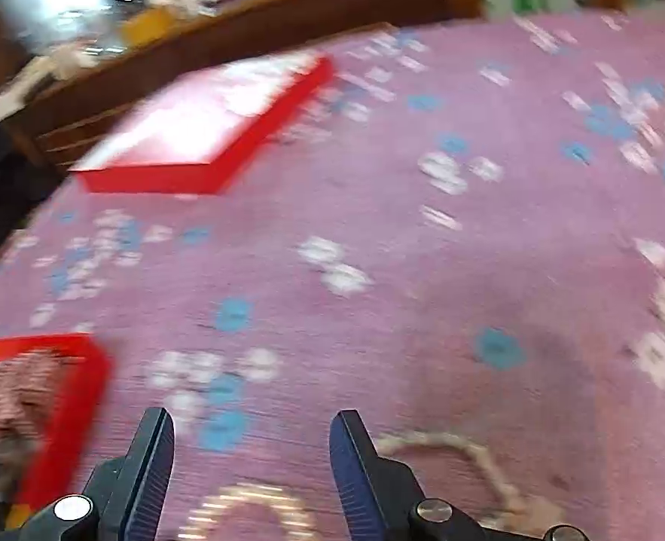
nearer the camera? the spot at (x=127, y=111) or the spot at (x=478, y=1) -> spot at (x=478, y=1)
Is the separation between the spot at (x=123, y=230) and the camera under 20 in? Write 1 for yes and 0 for no. -> 1
Please give distance of the spot at (x=478, y=1) from the spot at (x=123, y=230). (Unit: inches) No need to be exact. Digits only. -> 26
How much distance lies between the spot at (x=126, y=220) and the spot at (x=15, y=81), point to point (inches)? No need to be exact. Digits only. -> 37
